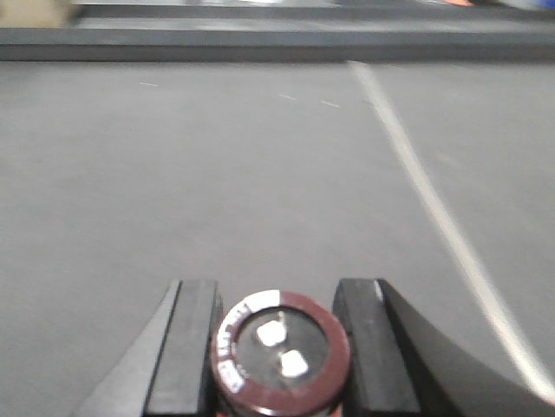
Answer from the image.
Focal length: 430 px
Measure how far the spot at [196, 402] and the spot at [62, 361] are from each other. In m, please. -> 0.45
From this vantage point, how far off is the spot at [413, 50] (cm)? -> 111
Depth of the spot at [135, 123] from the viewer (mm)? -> 809
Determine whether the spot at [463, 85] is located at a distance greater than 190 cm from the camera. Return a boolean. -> False
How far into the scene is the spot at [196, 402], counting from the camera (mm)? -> 76
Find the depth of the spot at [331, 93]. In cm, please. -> 94
